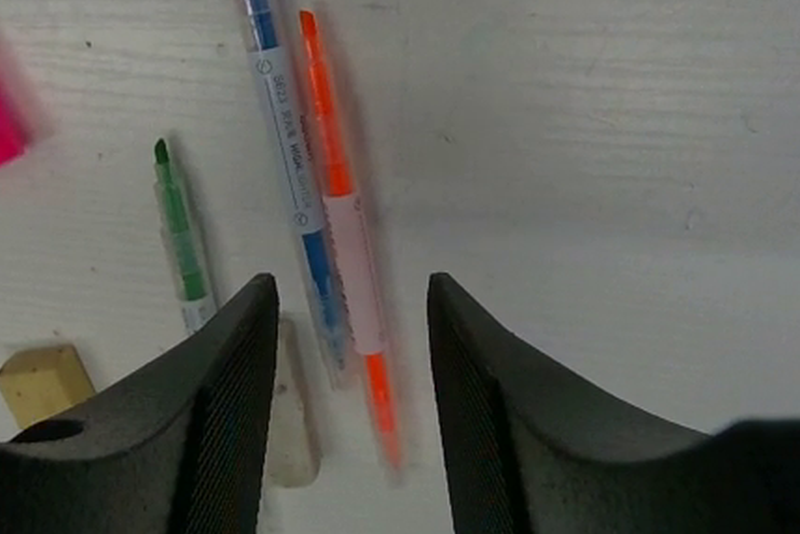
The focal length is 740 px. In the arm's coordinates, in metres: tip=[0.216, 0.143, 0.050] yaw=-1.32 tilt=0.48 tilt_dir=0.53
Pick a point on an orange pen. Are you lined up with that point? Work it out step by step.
Orange pen: at (336, 176)
Spot straight below the gripper: (379, 186)
Gap right in the image ≈ -0.010 m
Gap up in the image ≈ 0.004 m
Image right, in the arm's axes = (cos(yaw), sin(yaw)) = (cos(-1.32), sin(-1.32)) = (0.248, -0.969)
Image up, in the arm's axes = (-sin(yaw), cos(yaw)) = (0.969, 0.248)
Move = gap right × image right + gap up × image up = -0.010 × (0.248, -0.969) + 0.004 × (0.969, 0.248) = (0.001, 0.011) m
Goal = tip + move = (0.216, 0.143) + (0.001, 0.011) = (0.217, 0.154) m
Distance to move = √(0.001² + 0.011²) = 0.011 m
Lined up (within 0.02 m)? 0.011 < 0.02, so yes
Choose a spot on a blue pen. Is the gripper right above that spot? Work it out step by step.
Blue pen: at (282, 129)
Spot straight below the gripper: (379, 186)
Gap right in the image ≈ -0.024 m
Gap up in the image ≈ 0.015 m
Image right, in the arm's axes = (cos(yaw), sin(yaw)) = (cos(-1.32), sin(-1.32)) = (0.248, -0.969)
Image up, in the arm's axes = (-sin(yaw), cos(yaw)) = (0.969, 0.248)
Move = gap right × image right + gap up × image up = -0.024 × (0.248, -0.969) + 0.015 × (0.969, 0.248) = (0.009, 0.027) m
Goal = tip + move = (0.216, 0.143) + (0.009, 0.027) = (0.225, 0.170) m
Distance to move = √(0.009² + 0.027²) = 0.028 m
Lined up (within 0.02 m)? 0.028 ≥ 0.02, so no
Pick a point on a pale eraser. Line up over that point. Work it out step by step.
Pale eraser: at (293, 419)
Spot straight below the gripper: (379, 186)
Gap right in the image ≈ -0.024 m
Gap up in the image ≈ -0.073 m
Image right, in the arm's axes = (cos(yaw), sin(yaw)) = (cos(-1.32), sin(-1.32)) = (0.248, -0.969)
Image up, in the arm's axes = (-sin(yaw), cos(yaw)) = (0.969, 0.248)
Move = gap right × image right + gap up × image up = -0.024 × (0.248, -0.969) + (-0.073) × (0.969, 0.248) = (-0.077, 0.005) m
Goal = tip + move = (0.216, 0.143) + (-0.077, 0.005) = (0.139, 0.148) m
Distance to move = √((-0.077)² + 0.005²) = 0.077 m
Lined up before the move (within 0.02 m)? 0.077 ≥ 0.02, so no
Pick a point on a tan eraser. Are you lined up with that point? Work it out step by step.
Tan eraser: at (43, 383)
Spot straight below the gripper: (379, 186)
Gap right in the image ≈ -0.098 m
Gap up in the image ≈ -0.065 m
Image right, in the arm's axes = (cos(yaw), sin(yaw)) = (cos(-1.32), sin(-1.32)) = (0.248, -0.969)
Image up, in the arm's axes = (-sin(yaw), cos(yaw)) = (0.969, 0.248)
Move = gap right × image right + gap up × image up = -0.098 × (0.248, -0.969) + (-0.065) × (0.969, 0.248) = (-0.087, 0.079) m
Goal = tip + move = (0.216, 0.143) + (-0.087, 0.079) = (0.129, 0.222) m
Distance to move = √((-0.087)² + 0.079²) = 0.118 m
Lined up (within 0.02 m)? 0.118 ≥ 0.02, so no
